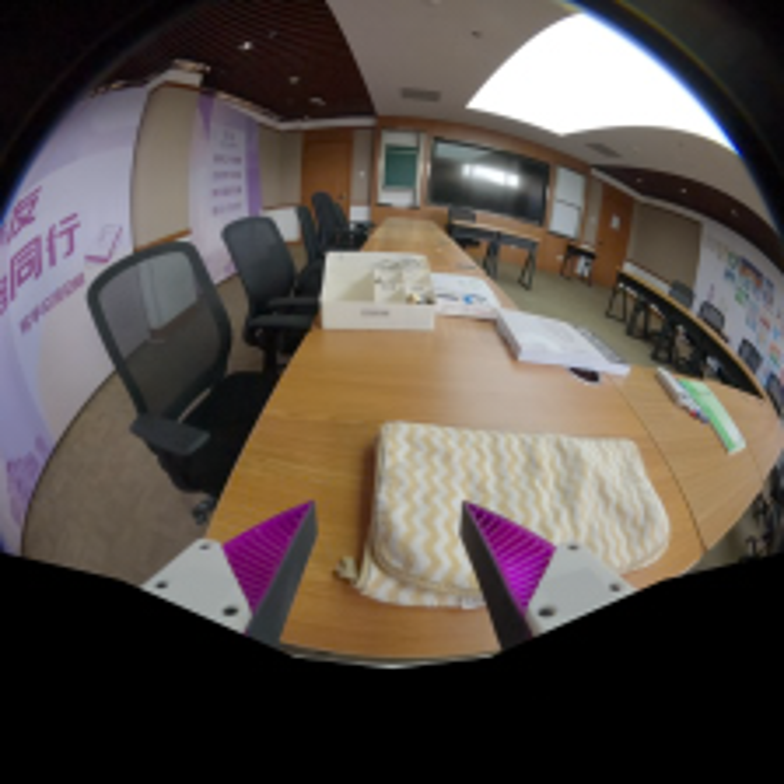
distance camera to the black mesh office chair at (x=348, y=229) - 2.64 m
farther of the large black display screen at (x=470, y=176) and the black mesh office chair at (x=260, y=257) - the large black display screen
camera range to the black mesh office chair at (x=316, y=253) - 1.89 m
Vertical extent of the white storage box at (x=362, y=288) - 0.11 m
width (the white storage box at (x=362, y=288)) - 0.21 m
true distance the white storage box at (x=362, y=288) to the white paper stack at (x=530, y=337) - 0.35 m
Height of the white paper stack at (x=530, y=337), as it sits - 0.03 m
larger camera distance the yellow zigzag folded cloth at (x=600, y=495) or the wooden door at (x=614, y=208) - the wooden door
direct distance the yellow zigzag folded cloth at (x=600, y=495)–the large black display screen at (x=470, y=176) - 5.89 m
